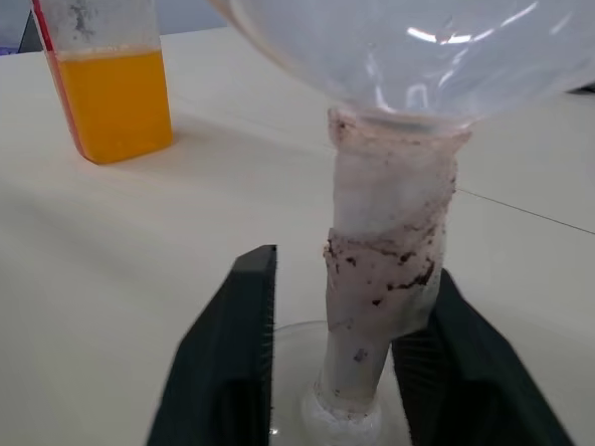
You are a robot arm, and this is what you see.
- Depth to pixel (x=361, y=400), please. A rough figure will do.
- Roughly 8 cm from the viewpoint.
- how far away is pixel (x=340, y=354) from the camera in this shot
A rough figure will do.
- It's roughly 8 cm from the lens.
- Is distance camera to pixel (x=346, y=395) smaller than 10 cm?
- yes
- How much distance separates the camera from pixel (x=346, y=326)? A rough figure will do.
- The depth is 7 cm.
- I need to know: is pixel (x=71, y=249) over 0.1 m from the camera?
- yes
